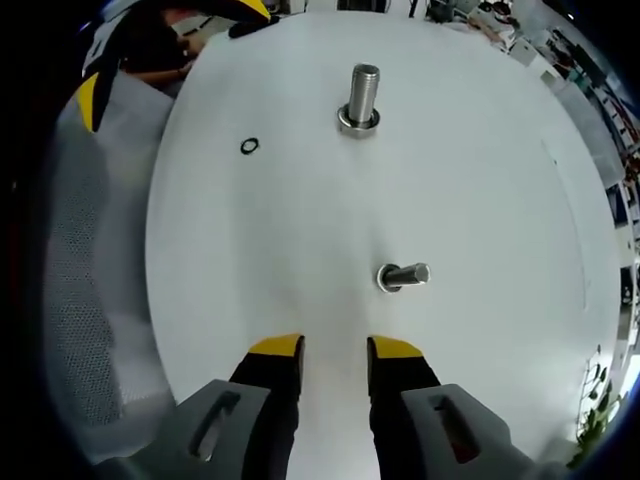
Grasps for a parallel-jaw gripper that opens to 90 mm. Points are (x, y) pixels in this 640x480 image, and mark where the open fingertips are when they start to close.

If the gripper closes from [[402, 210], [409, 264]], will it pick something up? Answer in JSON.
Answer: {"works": false, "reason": "finger_hits_object"}

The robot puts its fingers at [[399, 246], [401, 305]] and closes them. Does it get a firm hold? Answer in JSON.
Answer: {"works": true}

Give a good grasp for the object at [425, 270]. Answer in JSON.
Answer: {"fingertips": [[359, 287], [439, 263]]}

